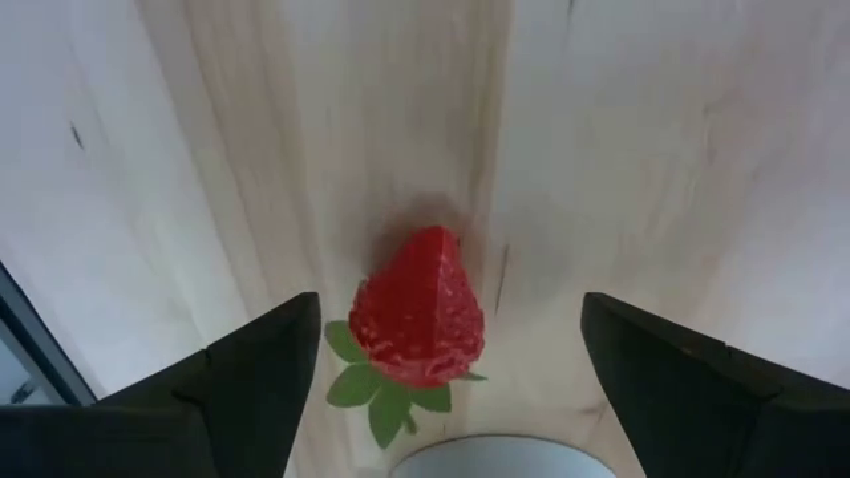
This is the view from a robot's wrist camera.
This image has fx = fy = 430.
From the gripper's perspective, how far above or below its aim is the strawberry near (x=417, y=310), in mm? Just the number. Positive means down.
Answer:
-8
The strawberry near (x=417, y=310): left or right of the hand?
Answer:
left
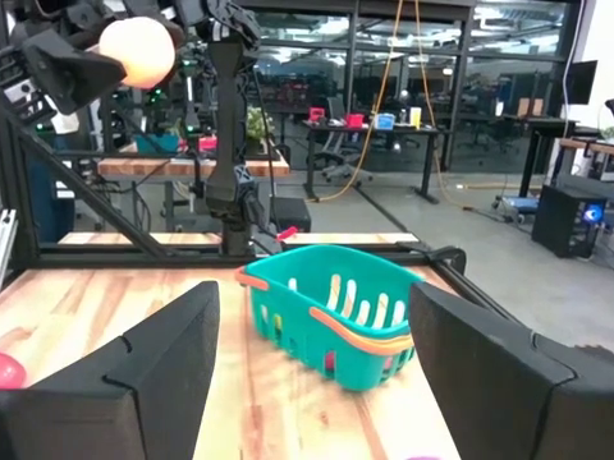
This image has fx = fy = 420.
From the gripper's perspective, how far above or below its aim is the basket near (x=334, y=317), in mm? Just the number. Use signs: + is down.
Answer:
+186
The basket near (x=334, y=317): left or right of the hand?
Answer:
right
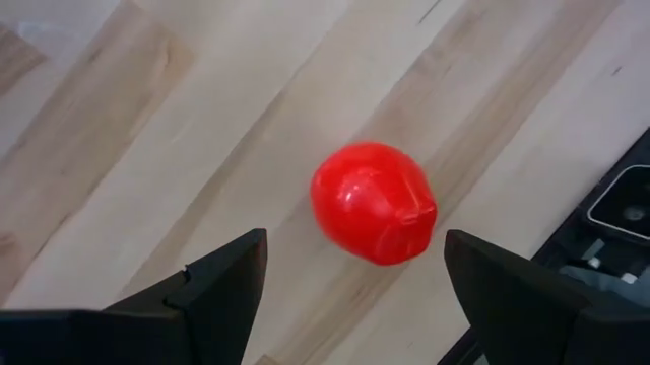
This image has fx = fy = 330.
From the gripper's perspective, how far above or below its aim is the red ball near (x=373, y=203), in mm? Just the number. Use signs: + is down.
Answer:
-1
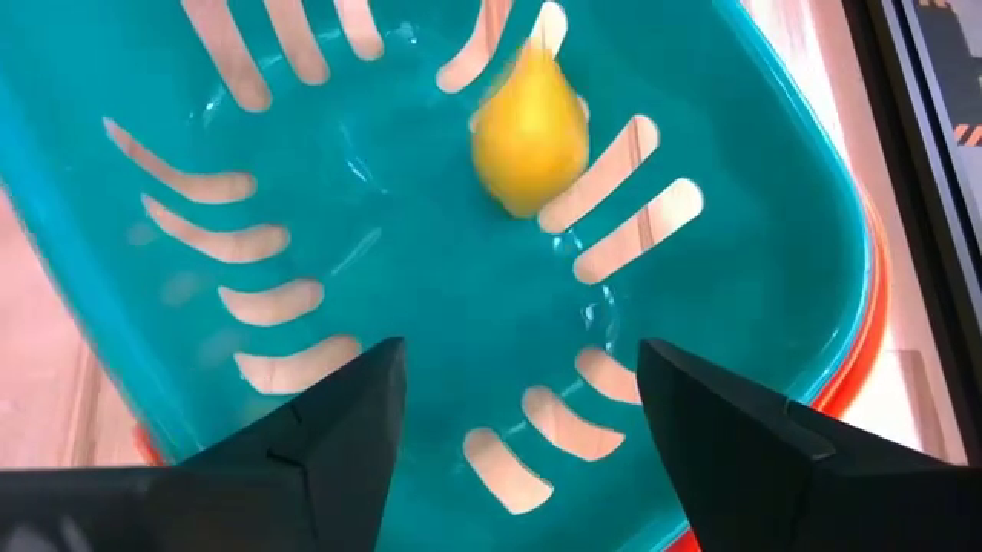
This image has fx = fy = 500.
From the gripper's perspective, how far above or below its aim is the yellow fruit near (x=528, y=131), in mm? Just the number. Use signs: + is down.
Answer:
-41
